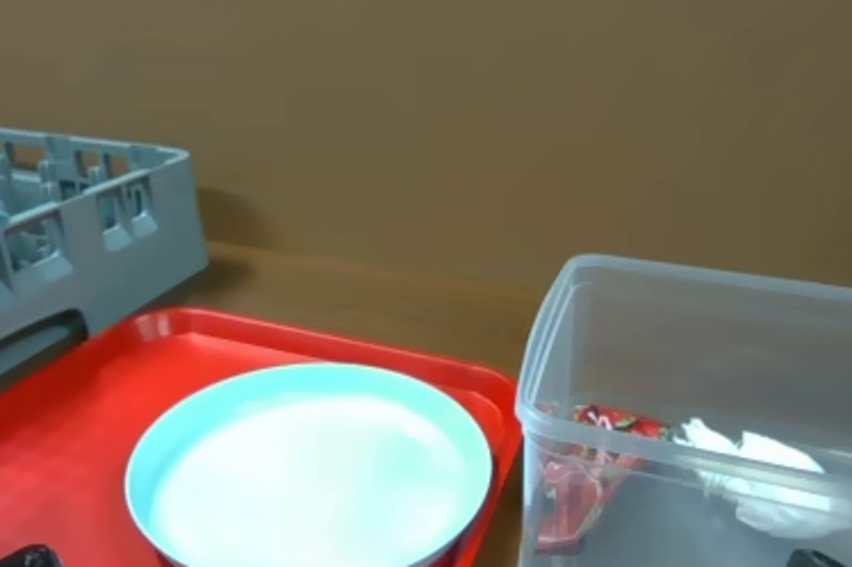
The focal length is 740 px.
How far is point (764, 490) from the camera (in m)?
0.255
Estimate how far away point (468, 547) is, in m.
0.339
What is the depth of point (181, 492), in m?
0.377
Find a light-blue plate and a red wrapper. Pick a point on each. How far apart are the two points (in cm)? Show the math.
Light-blue plate: at (308, 472), depth ≈ 39.8 cm
Red wrapper: at (577, 472), depth ≈ 28.2 cm
Gap across the image ≈ 12.3 cm
Depth gap = 39.8 − 28.2 = 11.6 cm
Straight-line distance = √(gap across the image² + depth gap²) = √(12.3² + 11.6²) = 16.9 cm
